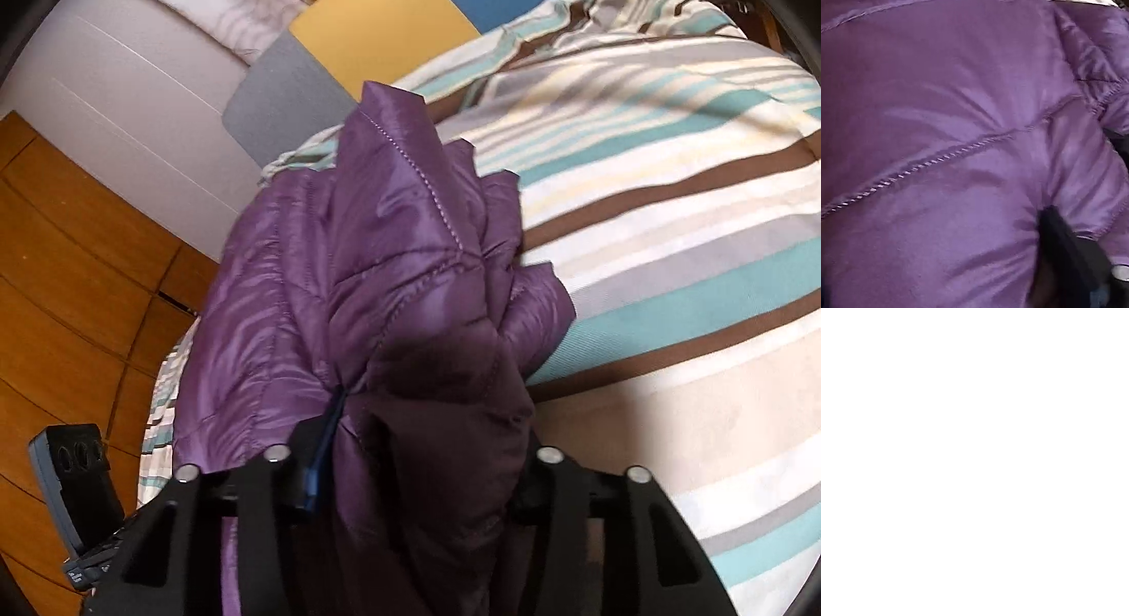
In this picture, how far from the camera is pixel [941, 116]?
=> 9.4cm.
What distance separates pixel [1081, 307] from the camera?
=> 7.7cm.
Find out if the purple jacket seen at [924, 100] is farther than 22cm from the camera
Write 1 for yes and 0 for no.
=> 0
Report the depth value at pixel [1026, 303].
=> 8.8cm.
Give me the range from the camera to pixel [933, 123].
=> 9.2cm.
